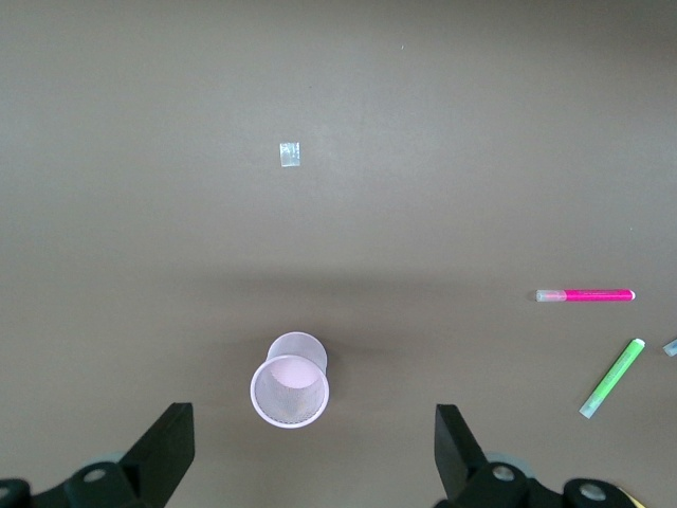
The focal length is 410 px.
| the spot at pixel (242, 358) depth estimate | 56.7 cm |
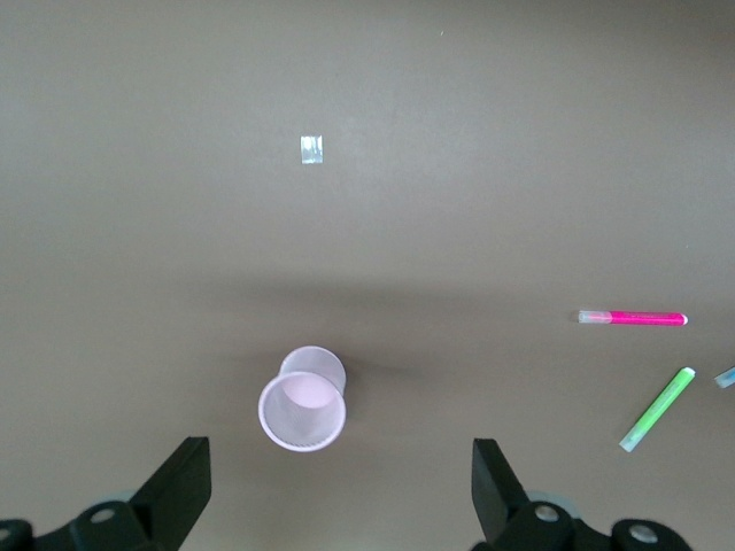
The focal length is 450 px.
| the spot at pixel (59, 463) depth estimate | 58.2 cm |
